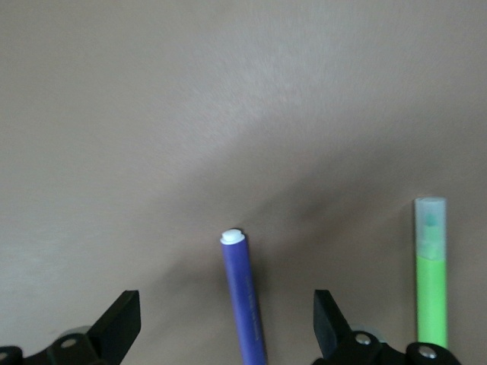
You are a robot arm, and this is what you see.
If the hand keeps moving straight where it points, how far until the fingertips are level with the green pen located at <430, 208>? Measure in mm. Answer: 15 mm along the approach axis.
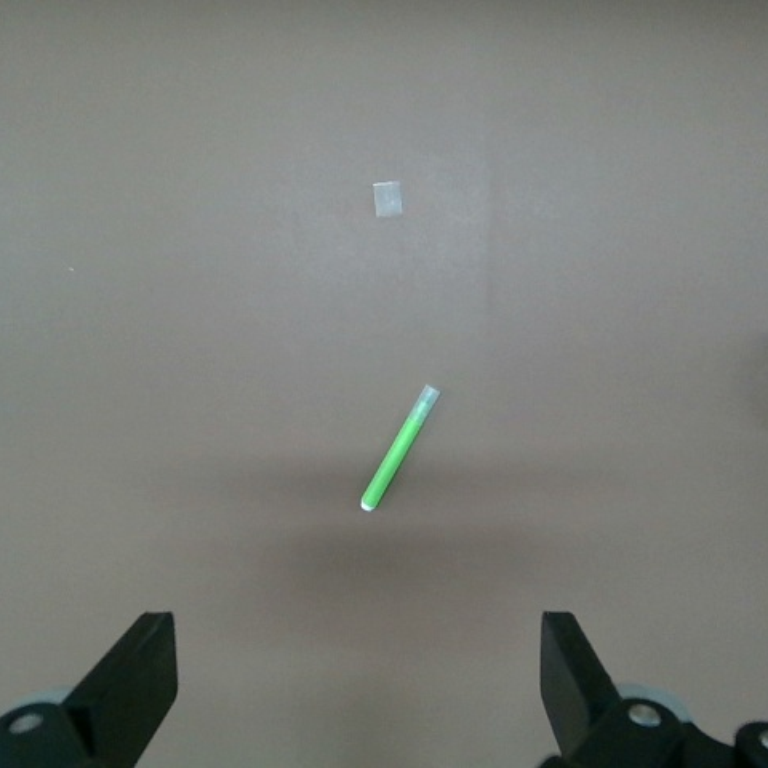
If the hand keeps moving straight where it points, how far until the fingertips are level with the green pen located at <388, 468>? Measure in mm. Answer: 418 mm along the approach axis.
